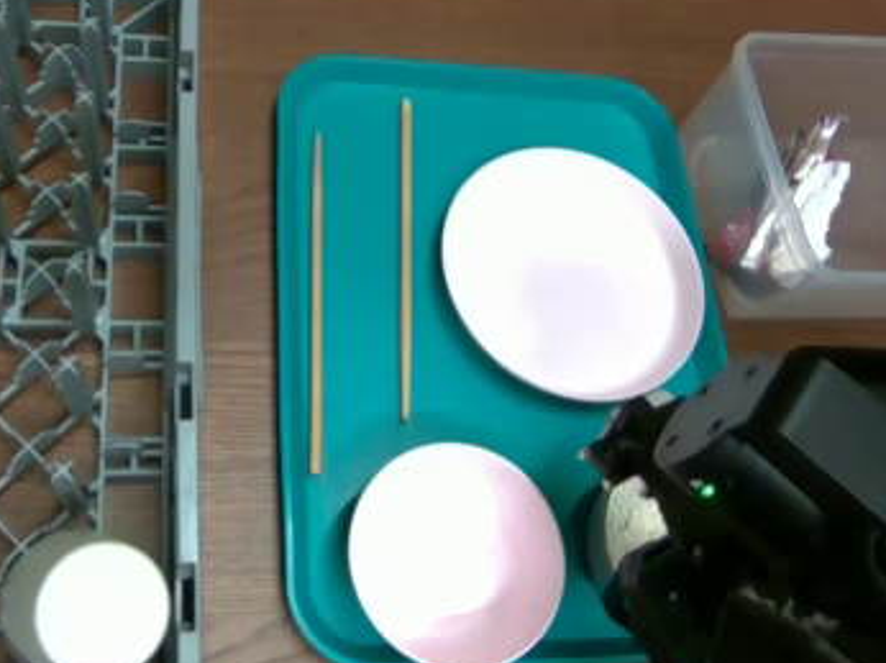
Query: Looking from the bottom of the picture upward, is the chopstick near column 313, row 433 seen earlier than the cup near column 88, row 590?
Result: no
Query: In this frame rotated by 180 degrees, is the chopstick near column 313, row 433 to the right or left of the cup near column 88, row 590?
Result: left
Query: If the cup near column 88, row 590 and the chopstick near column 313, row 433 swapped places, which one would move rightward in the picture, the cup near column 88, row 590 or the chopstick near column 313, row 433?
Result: the cup
